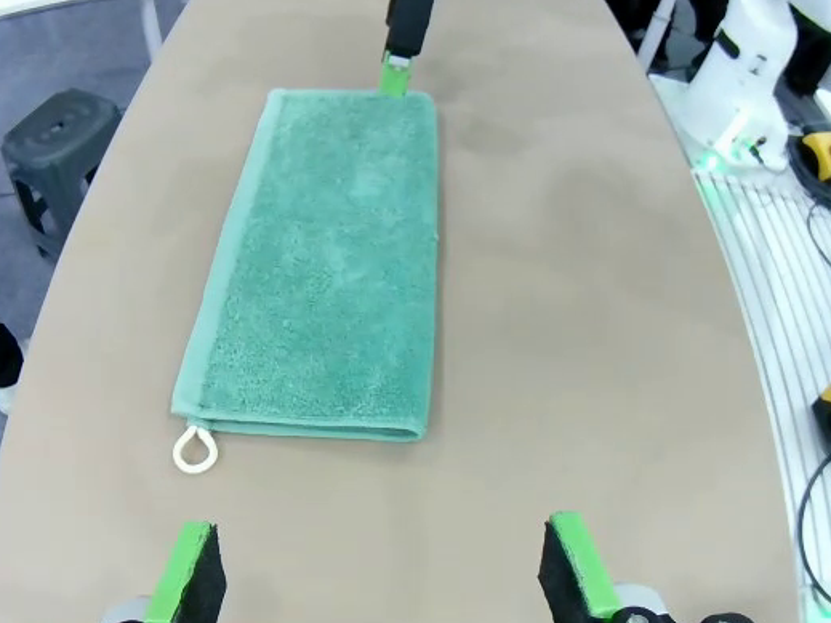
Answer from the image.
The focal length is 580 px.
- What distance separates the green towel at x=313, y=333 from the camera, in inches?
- Around 16.0 in
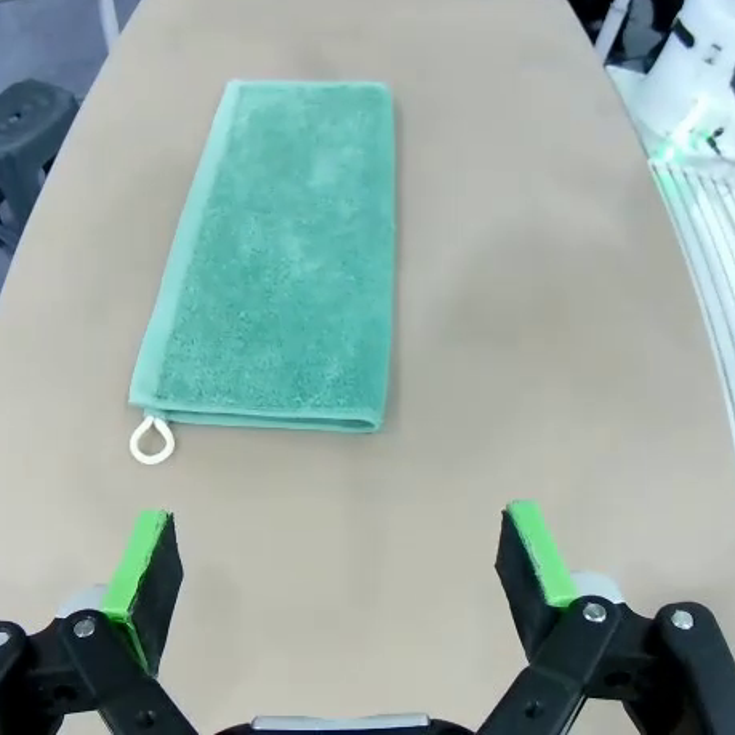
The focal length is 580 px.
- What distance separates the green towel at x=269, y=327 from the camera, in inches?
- Around 16.0 in
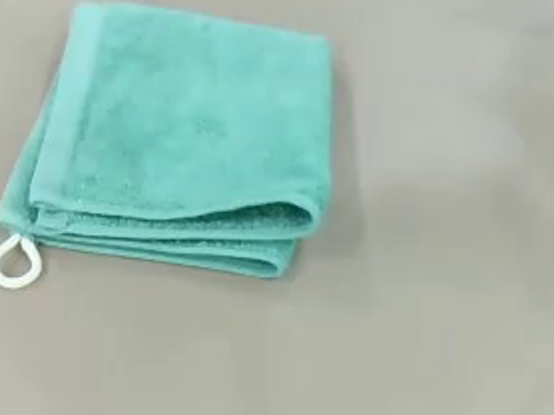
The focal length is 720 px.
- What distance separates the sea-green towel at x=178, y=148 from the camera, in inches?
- Around 17.1 in
